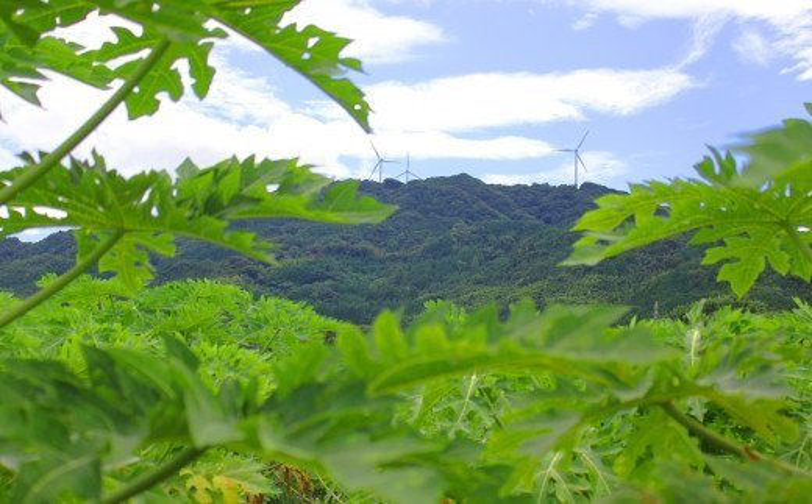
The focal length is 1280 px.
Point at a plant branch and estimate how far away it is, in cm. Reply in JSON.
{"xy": [726, 442], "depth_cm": 187.9}
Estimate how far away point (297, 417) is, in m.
1.709
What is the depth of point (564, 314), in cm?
173.1
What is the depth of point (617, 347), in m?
1.667
